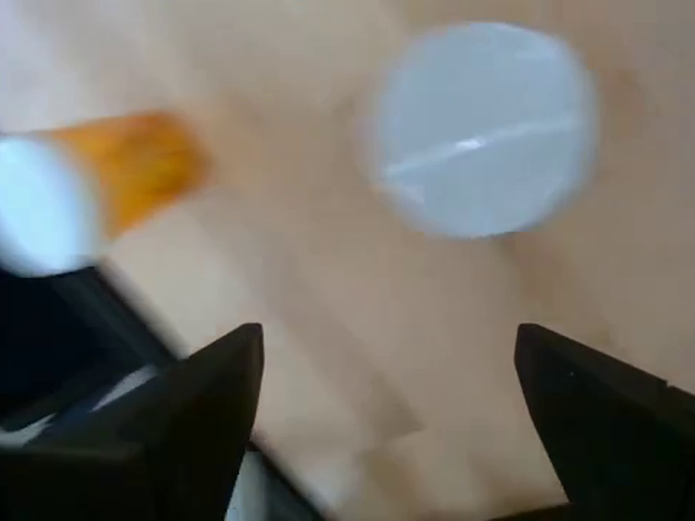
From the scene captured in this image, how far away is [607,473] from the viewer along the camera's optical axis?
7.6cm

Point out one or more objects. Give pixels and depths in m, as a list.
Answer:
- white cap [484, 129]: 0.099 m
- orange bottle [109, 183]: 0.145 m

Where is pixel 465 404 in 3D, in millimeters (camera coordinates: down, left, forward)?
(67, -55, 218)

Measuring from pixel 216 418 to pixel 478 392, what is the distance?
16.4 centimetres

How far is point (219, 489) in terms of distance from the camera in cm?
7.7

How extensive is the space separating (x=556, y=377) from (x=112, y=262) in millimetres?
225

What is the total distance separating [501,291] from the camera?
7.34 inches

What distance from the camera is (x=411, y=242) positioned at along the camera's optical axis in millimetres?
188

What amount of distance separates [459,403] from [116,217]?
0.164 m

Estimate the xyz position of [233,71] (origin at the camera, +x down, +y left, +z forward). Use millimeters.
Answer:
(-72, 43, 178)

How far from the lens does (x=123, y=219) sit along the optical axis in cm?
15.3

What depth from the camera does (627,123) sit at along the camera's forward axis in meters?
0.148

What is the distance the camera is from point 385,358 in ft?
0.719

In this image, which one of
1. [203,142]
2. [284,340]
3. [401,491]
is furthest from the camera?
[401,491]

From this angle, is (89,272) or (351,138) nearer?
(351,138)

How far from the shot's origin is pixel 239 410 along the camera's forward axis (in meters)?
0.086

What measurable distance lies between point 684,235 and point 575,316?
0.047 metres

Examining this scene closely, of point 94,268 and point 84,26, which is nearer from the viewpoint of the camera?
point 84,26
